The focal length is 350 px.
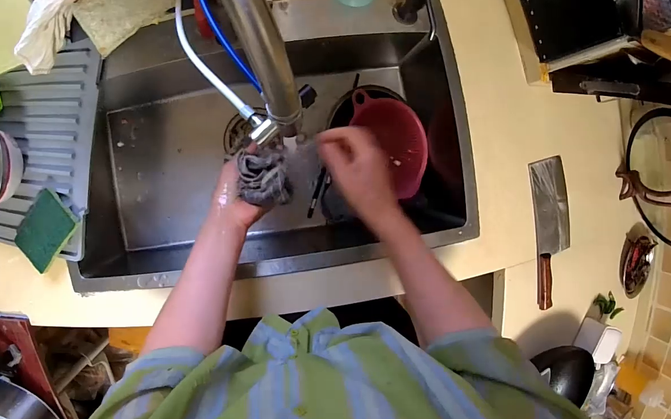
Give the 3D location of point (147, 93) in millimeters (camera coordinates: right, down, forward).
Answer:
(-421, -267, 681)

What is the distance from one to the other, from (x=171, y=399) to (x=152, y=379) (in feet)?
0.128

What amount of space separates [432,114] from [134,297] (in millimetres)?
665

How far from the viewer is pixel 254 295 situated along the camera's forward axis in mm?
559

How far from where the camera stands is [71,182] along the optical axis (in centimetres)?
46.0

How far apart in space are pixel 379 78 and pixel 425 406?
0.654 m

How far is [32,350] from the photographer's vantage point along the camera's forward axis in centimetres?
46.3

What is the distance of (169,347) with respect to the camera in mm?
343

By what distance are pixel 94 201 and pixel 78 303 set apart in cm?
22.0

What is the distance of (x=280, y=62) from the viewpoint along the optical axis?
197 mm

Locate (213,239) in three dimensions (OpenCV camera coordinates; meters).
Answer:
(-0.156, 0.040, 0.430)

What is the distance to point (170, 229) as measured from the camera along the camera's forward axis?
0.700 meters

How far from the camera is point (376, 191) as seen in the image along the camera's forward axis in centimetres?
42.8

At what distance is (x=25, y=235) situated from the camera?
0.426m

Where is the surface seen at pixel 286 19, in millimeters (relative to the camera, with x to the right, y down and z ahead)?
(-73, -318, 521)

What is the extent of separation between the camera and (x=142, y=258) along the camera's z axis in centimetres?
69.2

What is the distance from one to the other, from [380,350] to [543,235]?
470 millimetres
